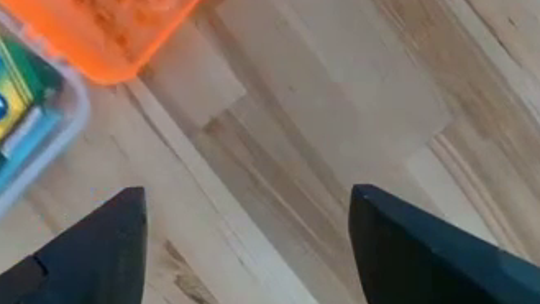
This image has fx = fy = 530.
The range from the camera to the point at (191, 58) is 11.7 in.
Measured from the camera, the point at (452, 43) is 12.5 in away.
In the real scene, the point at (452, 43) and the point at (191, 58) are separated by 6.0 in, point to point.
Comparing how far the point at (286, 252) and the point at (455, 286) are from the camera, the farther is the point at (286, 252).
The nearer to the camera, of the point at (292, 140) and the point at (25, 99), is the point at (25, 99).
Along the camera's viewing axis, the point at (158, 46) is 11.6 in out.
The straight-line distance between the point at (25, 99) and the point at (455, 286) is 9.7 in.
